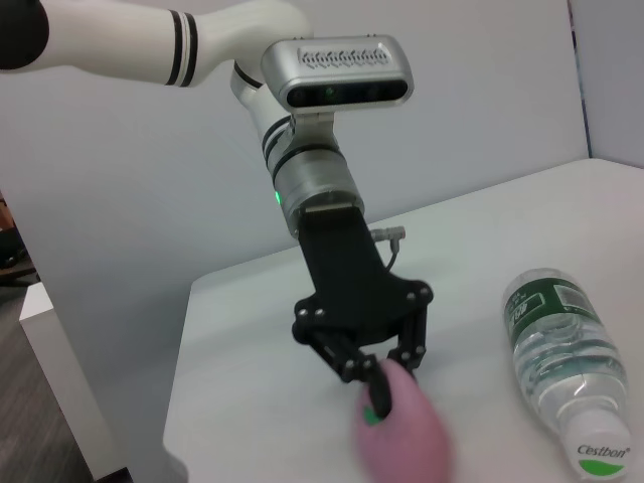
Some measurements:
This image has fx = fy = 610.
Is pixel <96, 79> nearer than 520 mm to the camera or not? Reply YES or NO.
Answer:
NO
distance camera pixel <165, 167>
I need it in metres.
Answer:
Estimated at 0.809 m.
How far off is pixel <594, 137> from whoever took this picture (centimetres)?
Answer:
Approximately 85.6 cm.
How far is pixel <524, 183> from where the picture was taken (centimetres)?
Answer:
Around 84.6 cm.
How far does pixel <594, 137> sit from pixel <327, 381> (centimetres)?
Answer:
Roughly 58.3 cm.
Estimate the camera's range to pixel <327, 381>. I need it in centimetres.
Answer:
The camera is 48.7 cm from pixel <327, 381>.
